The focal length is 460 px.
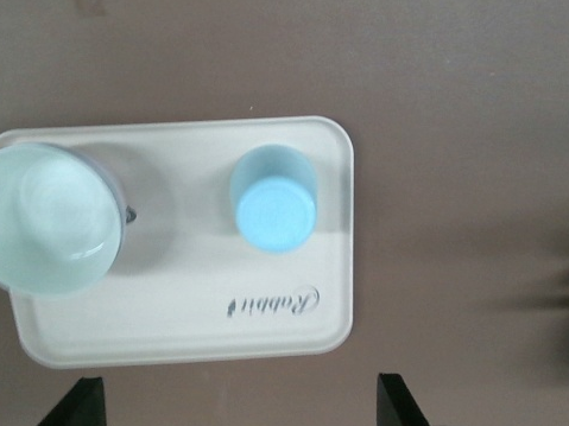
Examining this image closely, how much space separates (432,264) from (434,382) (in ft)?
0.429

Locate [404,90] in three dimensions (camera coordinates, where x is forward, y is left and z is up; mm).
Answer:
(384, -100, 102)

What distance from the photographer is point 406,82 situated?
1.255ft

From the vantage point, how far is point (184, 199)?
397 millimetres

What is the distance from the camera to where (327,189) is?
0.403 meters

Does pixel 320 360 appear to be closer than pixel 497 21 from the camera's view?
No

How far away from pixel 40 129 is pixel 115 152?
6.2cm

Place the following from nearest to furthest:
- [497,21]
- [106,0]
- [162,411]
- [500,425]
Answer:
[106,0] → [497,21] → [162,411] → [500,425]

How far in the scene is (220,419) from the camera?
0.465 metres

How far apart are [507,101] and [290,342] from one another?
11.43 inches

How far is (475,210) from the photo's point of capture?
0.419m

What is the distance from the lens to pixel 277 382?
0.457 m

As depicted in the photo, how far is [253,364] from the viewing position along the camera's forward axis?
17.69 inches

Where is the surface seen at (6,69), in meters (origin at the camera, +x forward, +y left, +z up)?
(0.357, 0.222, 0.115)

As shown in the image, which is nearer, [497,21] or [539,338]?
[497,21]

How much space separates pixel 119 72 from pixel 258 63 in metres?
0.112

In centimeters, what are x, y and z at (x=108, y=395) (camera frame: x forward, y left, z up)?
(44.8, 17.3, -18.0)

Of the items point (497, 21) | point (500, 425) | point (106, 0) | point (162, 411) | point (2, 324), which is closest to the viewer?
point (106, 0)

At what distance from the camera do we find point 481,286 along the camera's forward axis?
0.442 meters

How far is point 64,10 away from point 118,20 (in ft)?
0.135

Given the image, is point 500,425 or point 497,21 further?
point 500,425

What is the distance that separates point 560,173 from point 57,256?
0.446 metres

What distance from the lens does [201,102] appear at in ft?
1.233
